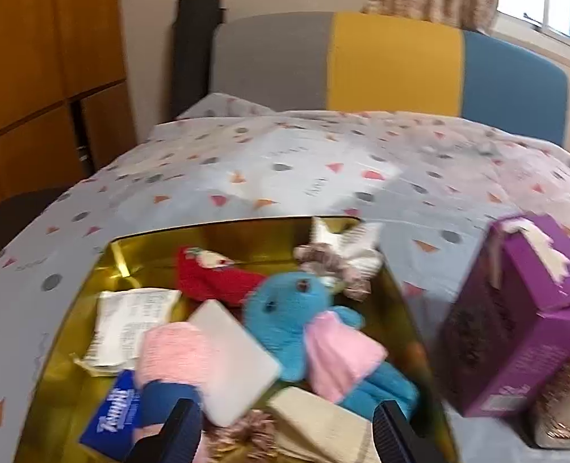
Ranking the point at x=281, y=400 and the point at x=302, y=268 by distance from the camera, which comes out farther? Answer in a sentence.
Of the point at x=281, y=400 and the point at x=302, y=268, the one with the larger depth is the point at x=302, y=268.
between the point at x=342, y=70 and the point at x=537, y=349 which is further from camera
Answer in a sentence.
Of the point at x=342, y=70 and the point at x=537, y=349, the camera is farther from the point at x=342, y=70.
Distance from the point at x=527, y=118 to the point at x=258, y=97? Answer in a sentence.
In the real scene, the point at x=258, y=97 and the point at x=527, y=118 are separated by 81.5 cm, point to point.
